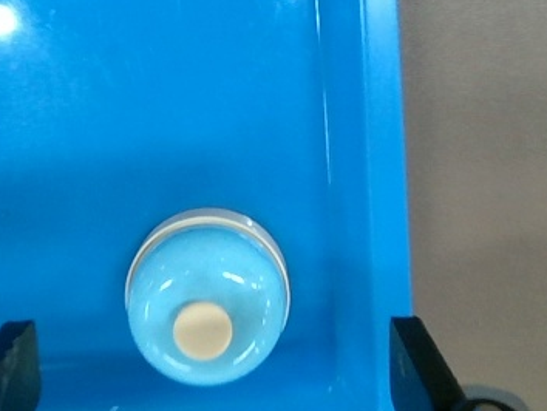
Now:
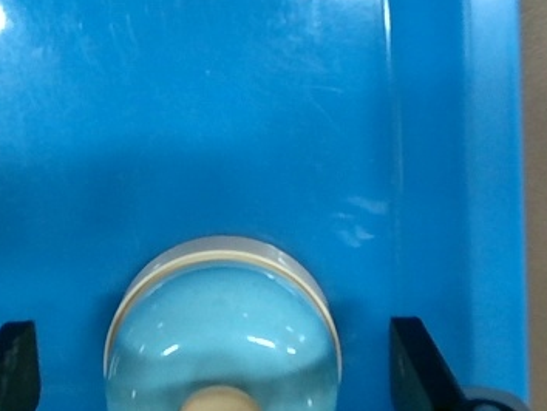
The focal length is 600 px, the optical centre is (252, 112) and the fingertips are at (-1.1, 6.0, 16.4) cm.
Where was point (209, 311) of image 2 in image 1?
[197, 257]
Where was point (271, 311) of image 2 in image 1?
[240, 257]
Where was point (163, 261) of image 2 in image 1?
[166, 224]
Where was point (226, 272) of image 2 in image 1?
[209, 232]
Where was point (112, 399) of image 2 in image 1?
[131, 316]
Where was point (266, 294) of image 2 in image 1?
[237, 246]
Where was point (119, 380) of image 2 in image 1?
[136, 304]
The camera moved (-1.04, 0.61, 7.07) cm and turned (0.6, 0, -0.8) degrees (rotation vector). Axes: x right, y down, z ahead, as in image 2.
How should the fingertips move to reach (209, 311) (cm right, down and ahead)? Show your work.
Match in image 1: (197, 257)
Lens distortion: small
Without the rotation = (197, 257) rotated by (-0.6, 0, 0.8) degrees = (195, 263)
Parallax in y = 263 − 311 = -48 px
Pixels from centre = 263 − 112 = 151 px
Depth = (focal length × move down − pixels from centre × move ahead) ÷ parallax = (600 × 0.61 − 151 × 7.07) ÷ (-48) = (366 − 1067.57) ÷ (-48) = -701.57 ÷ (-48) = 14.6 cm
Right of the camera = (x − centre x) × depth ÷ focal length = (209 − 252) × 14.6 ÷ 600 = -1.0 cm
Down from the camera = (y − centre y) × depth ÷ focal length = (311 − 112) × 14.6 ÷ 600 = 4.8 cm
Offset = (right, down, depth) − fingertips = (-1.0, 4.8, 14.6) − (-1.1, 6.0, 16.4) = (0.1, -1.2, -1.8) cm
Would closing now pinch that exact spot? maybe
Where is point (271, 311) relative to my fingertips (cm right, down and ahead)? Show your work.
Match in image 1: (240, 257)
Lens distortion: small
Without the rotation = (240, 257) rotated by (-0.6, 0, 0.8) degrees = (238, 263)
Parallax in y = 263 − 311 = -48 px
Pixels from centre = 263 − 112 = 151 px
Depth = (focal length × move down − pixels from centre × move ahead) ÷ parallax = (600 × 0.61 − 151 × 7.07) ÷ (-48) = (366 − 1067.57) ÷ (-48) = -701.57 ÷ (-48) = 14.6 cm
Right of the camera = (x − centre x) × depth ÷ focal length = (271 − 252) × 14.6 ÷ 600 = 0.5 cm
Down from the camera = (y − centre y) × depth ÷ focal length = (311 − 112) × 14.6 ÷ 600 = 4.8 cm
Offset = (right, down, depth) − fingertips = (0.5, 4.8, 14.6) − (-1.1, 6.0, 16.4) = (1.6, -1.2, -1.8) cm
Would closing now pinch that exact spot? maybe
